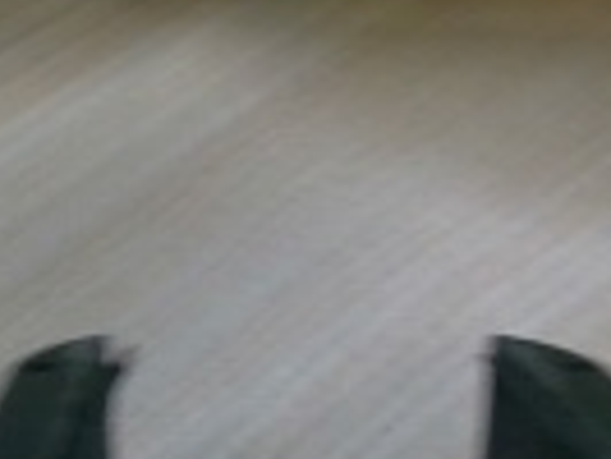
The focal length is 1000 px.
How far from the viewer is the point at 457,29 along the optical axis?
0.540 ft

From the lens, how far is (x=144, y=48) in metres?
0.157

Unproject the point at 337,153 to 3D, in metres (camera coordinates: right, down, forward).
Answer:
(0.004, -0.011, 0.148)

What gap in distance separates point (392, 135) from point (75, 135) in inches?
1.82

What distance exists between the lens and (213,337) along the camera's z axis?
12.9 cm

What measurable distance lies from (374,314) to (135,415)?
0.112ft

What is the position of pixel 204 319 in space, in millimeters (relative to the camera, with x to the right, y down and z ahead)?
(-13, 12, 130)

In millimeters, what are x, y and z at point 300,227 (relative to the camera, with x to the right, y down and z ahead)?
(-1, 0, 140)

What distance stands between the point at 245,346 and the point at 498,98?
57 millimetres

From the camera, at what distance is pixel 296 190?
0.143 meters

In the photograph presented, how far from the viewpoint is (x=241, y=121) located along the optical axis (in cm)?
14.9

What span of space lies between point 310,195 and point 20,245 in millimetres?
41

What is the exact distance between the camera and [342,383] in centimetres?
12.8

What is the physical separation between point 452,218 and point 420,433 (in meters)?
0.034

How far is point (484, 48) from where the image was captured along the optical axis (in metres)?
0.162

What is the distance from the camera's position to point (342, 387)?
0.417 feet

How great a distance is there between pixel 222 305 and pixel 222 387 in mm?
12

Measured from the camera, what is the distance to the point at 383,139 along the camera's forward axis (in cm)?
15.0
